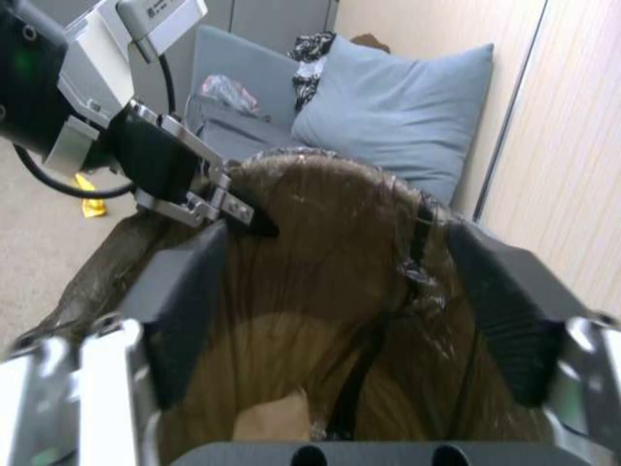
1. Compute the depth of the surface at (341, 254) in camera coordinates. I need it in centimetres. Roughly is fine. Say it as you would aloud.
Twenty-four centimetres
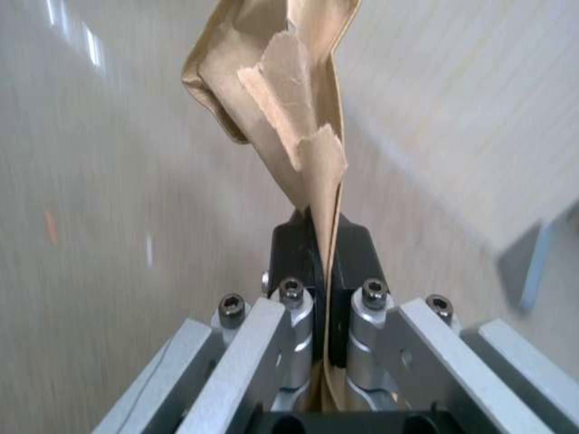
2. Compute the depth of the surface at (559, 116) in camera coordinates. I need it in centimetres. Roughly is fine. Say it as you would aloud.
Fifty-seven centimetres
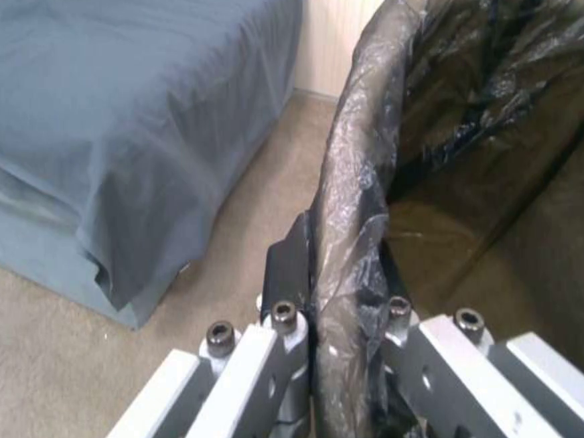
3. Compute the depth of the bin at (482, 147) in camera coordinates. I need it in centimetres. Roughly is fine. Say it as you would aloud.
Nineteen centimetres
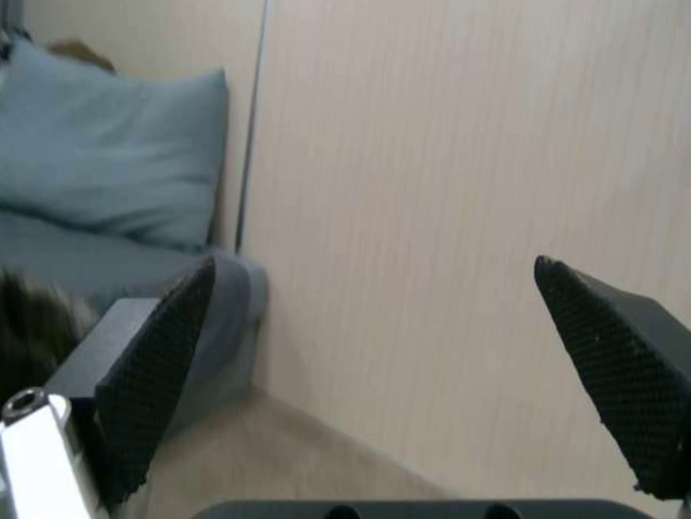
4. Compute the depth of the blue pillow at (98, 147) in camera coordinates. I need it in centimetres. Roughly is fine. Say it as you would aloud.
Ninety-six centimetres
